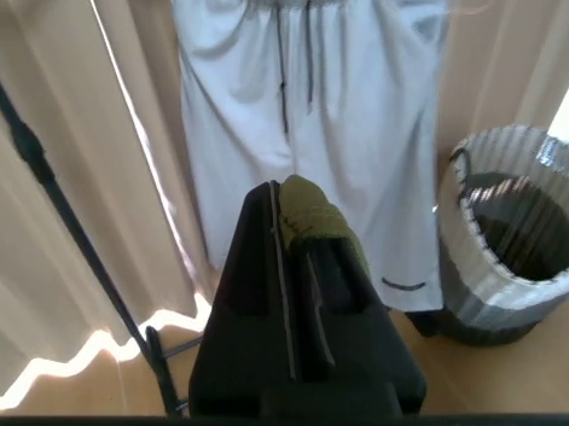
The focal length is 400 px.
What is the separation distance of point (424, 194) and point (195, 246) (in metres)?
0.590

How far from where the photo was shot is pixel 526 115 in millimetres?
1394

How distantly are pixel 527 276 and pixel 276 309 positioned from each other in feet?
4.477

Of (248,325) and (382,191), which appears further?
(382,191)

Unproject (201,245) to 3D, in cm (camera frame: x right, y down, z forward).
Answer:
(-22.8, 8.6, 104.7)

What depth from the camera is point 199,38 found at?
65.2cm

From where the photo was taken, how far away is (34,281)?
92.3cm

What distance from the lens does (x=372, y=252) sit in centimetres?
90.2

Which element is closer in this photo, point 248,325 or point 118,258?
point 248,325

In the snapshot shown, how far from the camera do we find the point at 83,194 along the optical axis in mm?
857

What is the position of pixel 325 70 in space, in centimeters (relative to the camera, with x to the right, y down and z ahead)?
(6.2, -22.6, 62.9)

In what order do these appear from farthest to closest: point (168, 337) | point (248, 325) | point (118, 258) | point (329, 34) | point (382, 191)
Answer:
point (168, 337)
point (118, 258)
point (382, 191)
point (329, 34)
point (248, 325)

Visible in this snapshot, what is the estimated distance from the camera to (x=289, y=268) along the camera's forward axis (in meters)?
0.096

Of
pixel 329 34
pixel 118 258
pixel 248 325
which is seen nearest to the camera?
pixel 248 325

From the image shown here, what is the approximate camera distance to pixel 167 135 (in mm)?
790

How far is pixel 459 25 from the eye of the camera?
989 millimetres

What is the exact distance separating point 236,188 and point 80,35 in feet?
1.430

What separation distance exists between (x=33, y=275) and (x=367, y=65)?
2.919 ft

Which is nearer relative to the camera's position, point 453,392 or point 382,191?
point 382,191

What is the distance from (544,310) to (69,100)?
3.640 ft

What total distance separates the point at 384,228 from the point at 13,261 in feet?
2.738

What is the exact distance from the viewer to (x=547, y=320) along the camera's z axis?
121.6 centimetres

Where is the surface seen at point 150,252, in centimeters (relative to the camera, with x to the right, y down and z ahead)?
(-36.7, 10.7, 104.2)
